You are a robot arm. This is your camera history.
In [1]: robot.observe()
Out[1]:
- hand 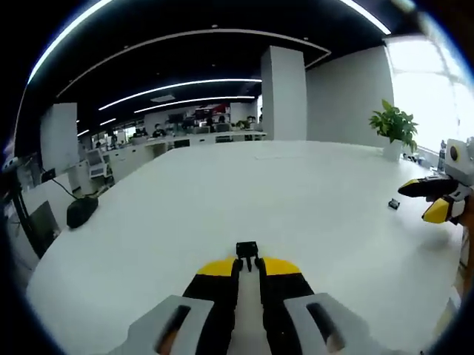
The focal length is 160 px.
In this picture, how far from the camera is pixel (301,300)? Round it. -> Around 5 cm
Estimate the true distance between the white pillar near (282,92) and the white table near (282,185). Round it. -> Around 281 cm
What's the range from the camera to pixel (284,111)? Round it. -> Around 255 cm
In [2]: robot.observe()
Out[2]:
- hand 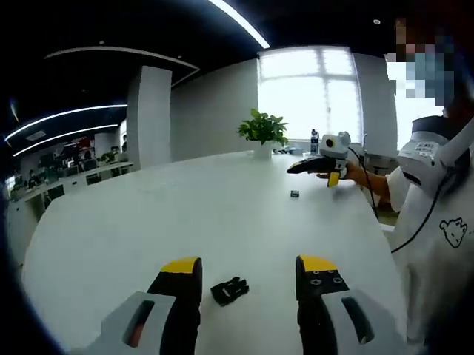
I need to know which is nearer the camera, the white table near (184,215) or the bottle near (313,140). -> The white table
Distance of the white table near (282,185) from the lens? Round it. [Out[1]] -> Around 28 cm
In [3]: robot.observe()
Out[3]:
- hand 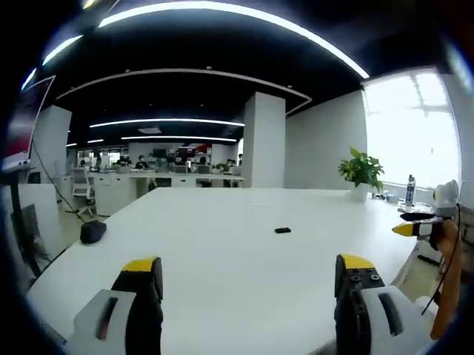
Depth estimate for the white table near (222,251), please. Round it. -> Around 27 cm
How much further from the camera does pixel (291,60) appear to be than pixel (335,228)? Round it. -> Around 142 cm
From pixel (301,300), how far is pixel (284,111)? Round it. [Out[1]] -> Around 295 cm
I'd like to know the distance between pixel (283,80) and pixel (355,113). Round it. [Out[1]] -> Around 142 cm
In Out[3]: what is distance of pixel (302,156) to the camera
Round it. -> Around 345 cm
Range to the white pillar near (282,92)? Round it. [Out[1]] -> Around 243 cm
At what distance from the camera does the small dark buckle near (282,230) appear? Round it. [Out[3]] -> Around 39 cm
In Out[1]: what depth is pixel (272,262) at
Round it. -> Around 10 cm
